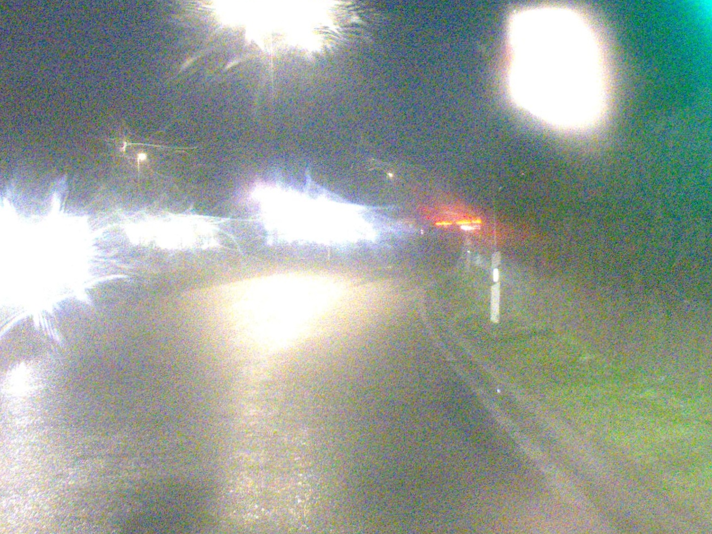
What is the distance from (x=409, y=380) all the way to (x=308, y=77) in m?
49.4

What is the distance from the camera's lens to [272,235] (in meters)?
69.0

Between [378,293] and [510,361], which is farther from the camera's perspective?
[378,293]

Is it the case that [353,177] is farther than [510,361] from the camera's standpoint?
Yes

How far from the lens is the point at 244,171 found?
6883 cm

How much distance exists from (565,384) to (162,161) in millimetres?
52848

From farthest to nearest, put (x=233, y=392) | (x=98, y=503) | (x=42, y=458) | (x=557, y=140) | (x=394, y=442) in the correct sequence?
(x=557, y=140) → (x=233, y=392) → (x=394, y=442) → (x=42, y=458) → (x=98, y=503)

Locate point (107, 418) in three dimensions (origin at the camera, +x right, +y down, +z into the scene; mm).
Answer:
(-2016, 1225, 15792)

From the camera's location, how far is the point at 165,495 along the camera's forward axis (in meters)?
11.2

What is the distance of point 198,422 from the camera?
1505cm

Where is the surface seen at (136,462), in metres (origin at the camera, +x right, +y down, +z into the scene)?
(-1.43, 1.26, 12.67)

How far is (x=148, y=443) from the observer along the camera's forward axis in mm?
13574

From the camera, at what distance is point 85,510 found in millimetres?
10535

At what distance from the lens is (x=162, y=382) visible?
19.1m

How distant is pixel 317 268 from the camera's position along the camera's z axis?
69.1 meters

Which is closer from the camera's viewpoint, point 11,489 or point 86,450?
point 11,489

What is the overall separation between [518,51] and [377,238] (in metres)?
46.4

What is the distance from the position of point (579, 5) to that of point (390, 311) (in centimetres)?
4674

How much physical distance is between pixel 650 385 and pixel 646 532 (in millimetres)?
6118

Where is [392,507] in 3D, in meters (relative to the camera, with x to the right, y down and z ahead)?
(0.20, 1.32, 10.78)

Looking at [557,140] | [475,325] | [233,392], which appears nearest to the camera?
[233,392]

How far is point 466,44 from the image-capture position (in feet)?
74.7

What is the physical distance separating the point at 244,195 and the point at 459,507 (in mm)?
58524
